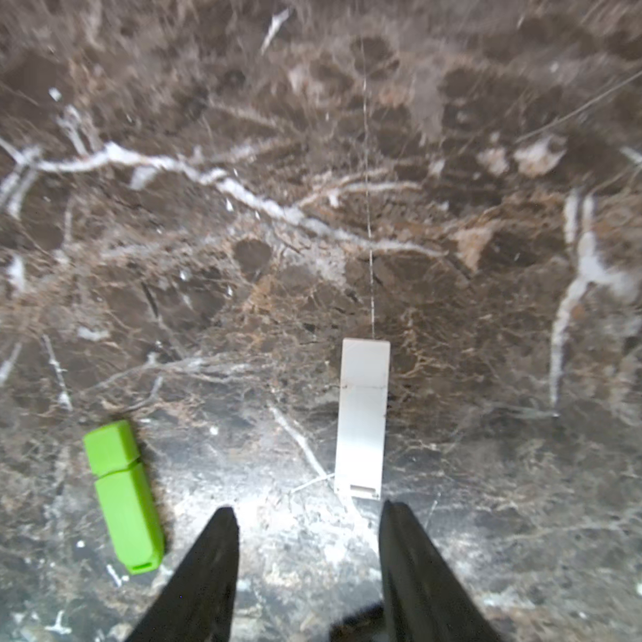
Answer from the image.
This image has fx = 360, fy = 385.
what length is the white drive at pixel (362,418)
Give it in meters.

Around 0.06 m long.

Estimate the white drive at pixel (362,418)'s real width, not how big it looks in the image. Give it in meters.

roughly 0.02 m

